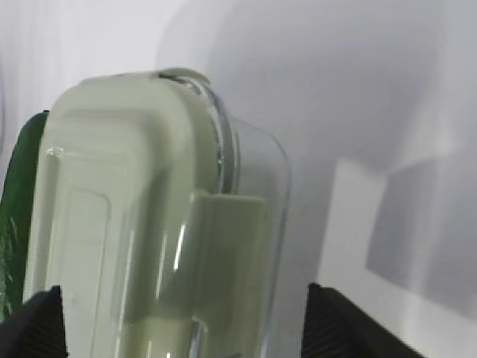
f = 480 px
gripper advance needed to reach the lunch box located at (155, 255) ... 17 millimetres.
